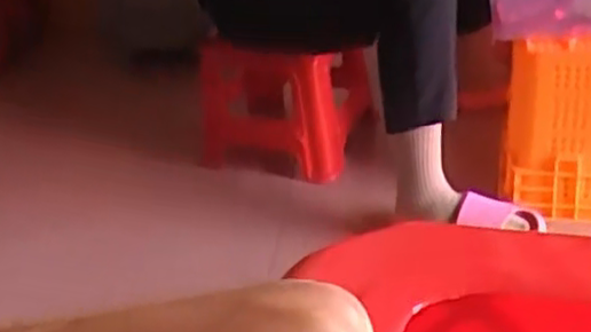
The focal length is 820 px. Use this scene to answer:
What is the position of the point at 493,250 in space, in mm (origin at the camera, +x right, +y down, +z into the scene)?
(68, 28, 279)

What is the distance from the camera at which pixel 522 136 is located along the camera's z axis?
56.13 inches

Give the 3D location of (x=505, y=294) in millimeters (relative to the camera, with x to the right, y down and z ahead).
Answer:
(74, 45, 289)

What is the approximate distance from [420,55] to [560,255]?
970mm

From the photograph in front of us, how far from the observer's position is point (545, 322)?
290 mm

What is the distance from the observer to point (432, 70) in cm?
120.4

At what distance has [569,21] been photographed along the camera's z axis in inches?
51.65

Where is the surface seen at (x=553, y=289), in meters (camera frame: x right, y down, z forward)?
(0.089, 0.042, 0.282)

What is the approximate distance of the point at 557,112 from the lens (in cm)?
133.4

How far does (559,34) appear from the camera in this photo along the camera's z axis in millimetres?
1331

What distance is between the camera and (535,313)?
11.38 inches

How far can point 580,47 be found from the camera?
1.299 m

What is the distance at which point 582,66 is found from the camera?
1266mm
